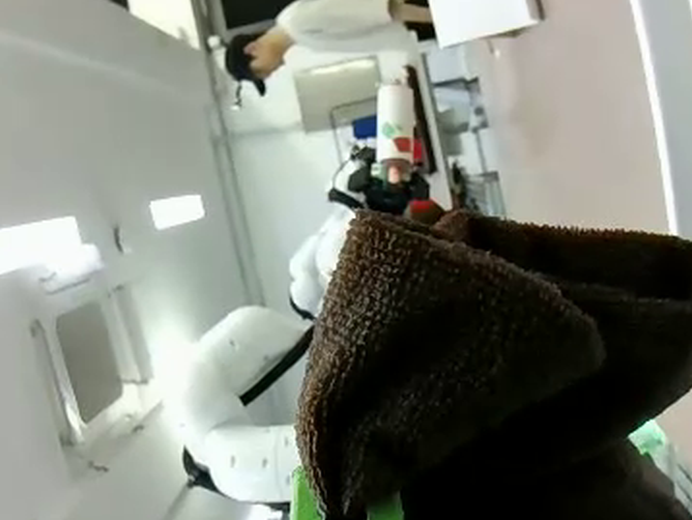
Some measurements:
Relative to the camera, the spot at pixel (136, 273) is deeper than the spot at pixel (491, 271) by 3879 millimetres.
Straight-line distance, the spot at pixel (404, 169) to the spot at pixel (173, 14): 5506 millimetres.
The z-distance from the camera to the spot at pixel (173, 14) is 5783 millimetres.
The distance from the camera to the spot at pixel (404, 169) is 913 millimetres.
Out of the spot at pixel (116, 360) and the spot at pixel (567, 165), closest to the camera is the spot at pixel (567, 165).
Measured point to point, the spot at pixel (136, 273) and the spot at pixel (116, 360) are 653 millimetres apart.
